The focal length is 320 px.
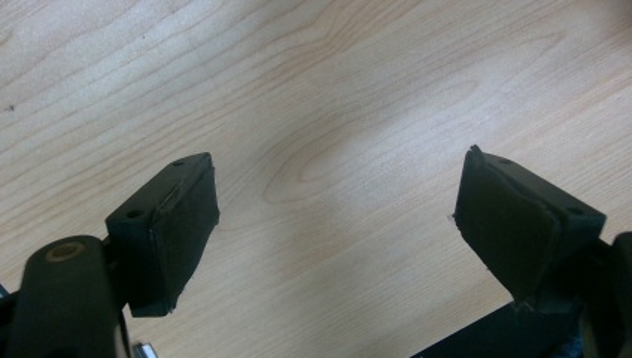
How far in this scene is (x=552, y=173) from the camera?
0.177 m

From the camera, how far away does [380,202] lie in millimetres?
174

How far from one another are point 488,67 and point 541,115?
0.132 feet

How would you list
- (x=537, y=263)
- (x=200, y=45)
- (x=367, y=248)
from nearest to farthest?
(x=537, y=263) < (x=200, y=45) < (x=367, y=248)

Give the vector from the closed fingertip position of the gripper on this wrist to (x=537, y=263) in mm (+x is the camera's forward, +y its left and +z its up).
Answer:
(-42, -38, -12)

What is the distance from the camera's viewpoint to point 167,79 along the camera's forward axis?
0.508 ft

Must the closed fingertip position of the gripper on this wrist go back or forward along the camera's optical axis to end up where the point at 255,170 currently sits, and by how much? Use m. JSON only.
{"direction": "forward", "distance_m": 0.054}

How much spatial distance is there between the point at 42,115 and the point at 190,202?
0.409ft

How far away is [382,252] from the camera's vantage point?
17.9 cm

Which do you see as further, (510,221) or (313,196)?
(313,196)

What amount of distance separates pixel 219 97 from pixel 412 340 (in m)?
0.175

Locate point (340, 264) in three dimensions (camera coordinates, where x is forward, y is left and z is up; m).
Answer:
(0.179, -0.014, -0.048)

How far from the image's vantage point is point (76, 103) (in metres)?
0.154

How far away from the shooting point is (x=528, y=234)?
7.3cm

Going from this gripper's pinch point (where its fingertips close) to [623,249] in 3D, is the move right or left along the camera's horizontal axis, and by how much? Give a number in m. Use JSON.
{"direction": "right", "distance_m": 0.050}

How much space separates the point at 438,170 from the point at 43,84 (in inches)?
7.88

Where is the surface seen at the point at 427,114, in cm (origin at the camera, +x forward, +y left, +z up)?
(16.6, -5.8, 3.3)

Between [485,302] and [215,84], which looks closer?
[215,84]

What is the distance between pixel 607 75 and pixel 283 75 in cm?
16.9

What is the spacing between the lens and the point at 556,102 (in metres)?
0.169

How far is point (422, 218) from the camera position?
177 millimetres

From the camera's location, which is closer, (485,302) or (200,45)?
(200,45)

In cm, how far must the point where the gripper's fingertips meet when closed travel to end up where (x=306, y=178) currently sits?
5.8

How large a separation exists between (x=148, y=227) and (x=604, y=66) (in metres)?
0.223

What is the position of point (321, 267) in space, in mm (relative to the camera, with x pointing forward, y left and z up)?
(179, -4, -50)

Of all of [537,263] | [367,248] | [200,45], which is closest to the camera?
[537,263]

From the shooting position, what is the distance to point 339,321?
0.186 metres
